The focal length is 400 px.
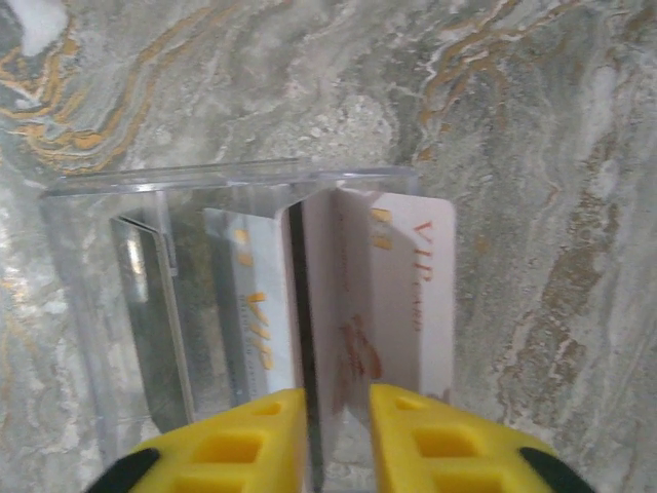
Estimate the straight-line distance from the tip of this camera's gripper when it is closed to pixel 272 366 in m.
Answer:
0.04

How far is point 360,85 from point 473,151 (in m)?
0.06

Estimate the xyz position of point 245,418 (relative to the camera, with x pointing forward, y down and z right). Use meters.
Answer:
(0.073, 0.031, -0.015)

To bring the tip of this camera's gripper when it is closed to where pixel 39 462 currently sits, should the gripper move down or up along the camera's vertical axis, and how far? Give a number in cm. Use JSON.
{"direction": "down", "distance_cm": 5.9}

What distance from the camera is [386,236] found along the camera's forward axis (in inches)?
4.14

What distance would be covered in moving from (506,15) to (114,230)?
175 mm

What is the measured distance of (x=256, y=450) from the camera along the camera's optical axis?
0.07 m

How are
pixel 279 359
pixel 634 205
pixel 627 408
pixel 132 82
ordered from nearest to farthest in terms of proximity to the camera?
pixel 279 359
pixel 132 82
pixel 634 205
pixel 627 408

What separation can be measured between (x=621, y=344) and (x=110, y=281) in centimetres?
24.5

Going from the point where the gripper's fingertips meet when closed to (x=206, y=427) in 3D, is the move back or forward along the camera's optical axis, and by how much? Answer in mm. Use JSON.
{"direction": "back", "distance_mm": 23}

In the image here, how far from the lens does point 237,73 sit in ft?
0.49

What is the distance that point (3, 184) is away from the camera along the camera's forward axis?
145mm

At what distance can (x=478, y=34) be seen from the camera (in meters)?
0.16

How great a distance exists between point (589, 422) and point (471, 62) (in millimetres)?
195

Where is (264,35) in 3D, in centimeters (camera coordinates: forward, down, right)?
(14.7, -7.8, -2.4)

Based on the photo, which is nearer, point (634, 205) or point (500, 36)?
point (500, 36)

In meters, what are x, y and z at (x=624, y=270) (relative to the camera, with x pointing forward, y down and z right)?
(0.194, 0.012, 0.144)

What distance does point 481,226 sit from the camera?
177 mm

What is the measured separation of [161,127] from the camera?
5.86 inches

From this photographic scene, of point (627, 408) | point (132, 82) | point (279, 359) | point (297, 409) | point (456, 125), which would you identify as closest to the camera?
point (297, 409)

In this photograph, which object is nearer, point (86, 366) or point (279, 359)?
point (279, 359)

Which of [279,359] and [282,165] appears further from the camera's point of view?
[282,165]

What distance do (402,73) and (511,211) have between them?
77 mm

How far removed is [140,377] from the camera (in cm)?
17.1

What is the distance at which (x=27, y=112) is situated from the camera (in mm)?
141

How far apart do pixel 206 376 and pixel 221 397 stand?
12mm

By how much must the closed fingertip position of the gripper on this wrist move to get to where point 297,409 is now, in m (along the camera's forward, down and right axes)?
(-0.017, -0.004, -0.007)
